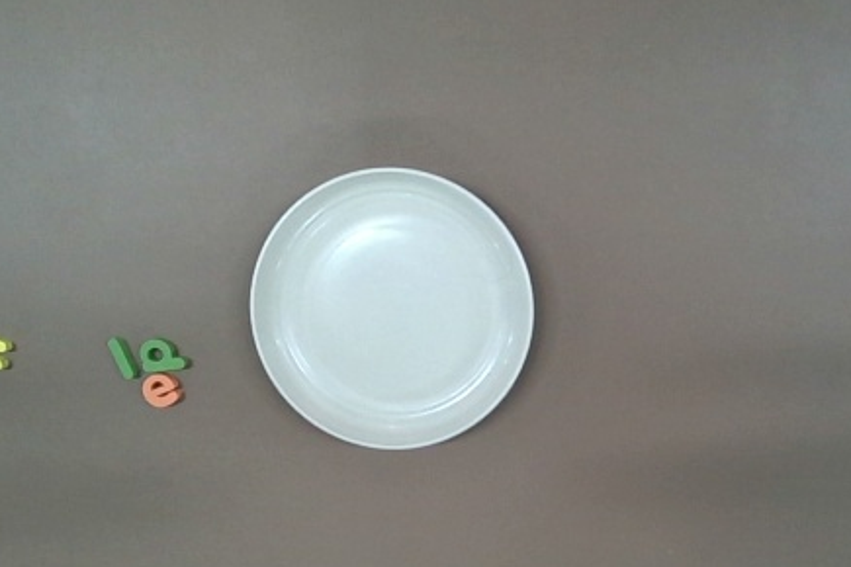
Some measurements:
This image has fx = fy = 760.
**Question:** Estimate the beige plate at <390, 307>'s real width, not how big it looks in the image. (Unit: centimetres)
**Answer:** 20.2 cm

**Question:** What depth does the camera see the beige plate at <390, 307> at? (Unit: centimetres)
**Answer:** 55.1 cm

